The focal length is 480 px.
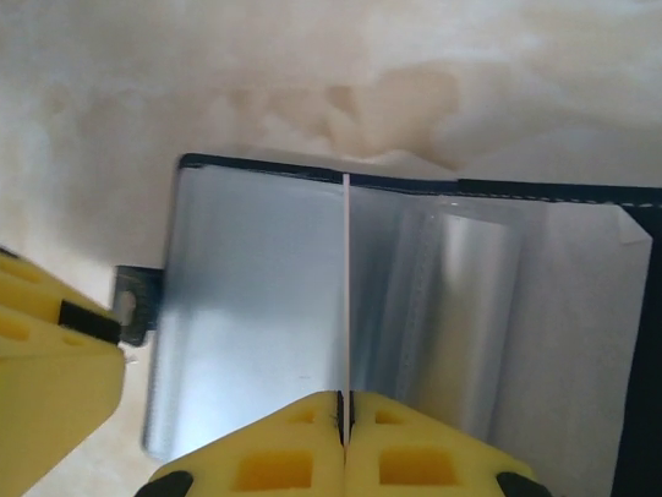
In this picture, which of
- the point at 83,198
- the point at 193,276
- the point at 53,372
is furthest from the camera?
the point at 83,198

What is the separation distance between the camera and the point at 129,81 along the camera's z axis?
180mm

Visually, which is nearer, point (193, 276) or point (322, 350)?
point (322, 350)

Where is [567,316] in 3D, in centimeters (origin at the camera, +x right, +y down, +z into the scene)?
(5.2, 1.5, 10.5)

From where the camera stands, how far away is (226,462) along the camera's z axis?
6.7cm

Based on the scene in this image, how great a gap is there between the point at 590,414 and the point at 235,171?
11.2 cm

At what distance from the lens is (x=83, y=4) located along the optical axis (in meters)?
0.192

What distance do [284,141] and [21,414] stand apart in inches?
3.79

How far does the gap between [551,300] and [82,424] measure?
0.344 feet

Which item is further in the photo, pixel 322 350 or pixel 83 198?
pixel 83 198

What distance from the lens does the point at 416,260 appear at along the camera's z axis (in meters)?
0.121

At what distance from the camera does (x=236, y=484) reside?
0.065 m

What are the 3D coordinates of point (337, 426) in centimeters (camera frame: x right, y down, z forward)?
(0.1, 2.8, 7.7)

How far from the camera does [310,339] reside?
0.432 ft

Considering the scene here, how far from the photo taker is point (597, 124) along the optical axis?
0.355 feet

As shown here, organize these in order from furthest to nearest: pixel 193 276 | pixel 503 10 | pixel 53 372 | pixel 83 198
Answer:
pixel 83 198 > pixel 193 276 > pixel 503 10 > pixel 53 372

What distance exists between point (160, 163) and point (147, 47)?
4.4 cm

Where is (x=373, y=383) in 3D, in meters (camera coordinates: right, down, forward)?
(0.011, 0.034, 0.122)

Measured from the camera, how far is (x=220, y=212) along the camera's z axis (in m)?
0.148

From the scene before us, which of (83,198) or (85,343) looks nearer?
(85,343)

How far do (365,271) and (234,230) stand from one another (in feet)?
0.142

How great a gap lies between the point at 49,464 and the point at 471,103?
124 millimetres

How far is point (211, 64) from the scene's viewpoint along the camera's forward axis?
0.529 ft
